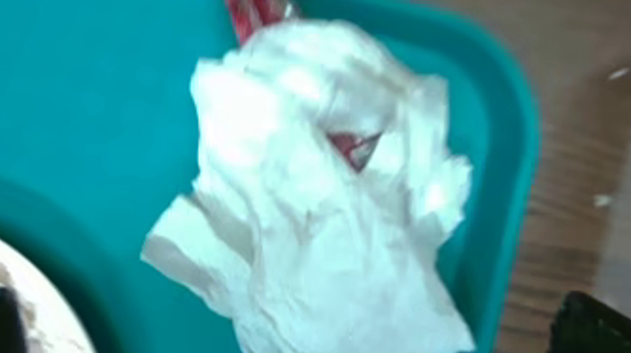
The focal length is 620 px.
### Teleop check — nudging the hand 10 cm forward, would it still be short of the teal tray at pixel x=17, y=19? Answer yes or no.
yes

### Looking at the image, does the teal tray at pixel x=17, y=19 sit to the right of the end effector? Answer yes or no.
no

